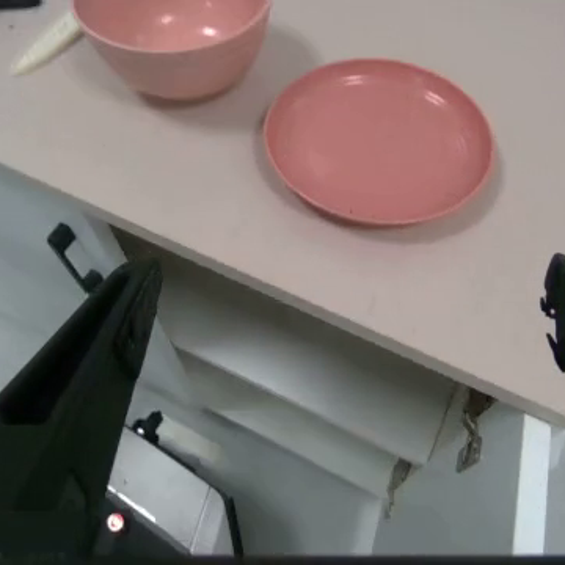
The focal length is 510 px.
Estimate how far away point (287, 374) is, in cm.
64.9
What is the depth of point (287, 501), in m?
0.94
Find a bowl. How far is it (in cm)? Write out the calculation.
Position in the image: (207, 49)
Opposite edges: (98, 50), (258, 50)
Span in the image = 258 - 98 = 160 px
Actual span ≈ 11.2 cm
Depth = focal length · actual span / span in the image = 510 · 11.2 / 160 = 35.7 cm
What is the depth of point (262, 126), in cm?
37.9
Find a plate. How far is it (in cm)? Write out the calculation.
Position in the image: (379, 134)
Opposite edges: (266, 142), (492, 142)
Span in the image = 492 - 266 = 226 px
Actual span ≈ 16.7 cm
Depth = focal length · actual span / span in the image = 510 · 16.7 / 226 = 37.7 cm
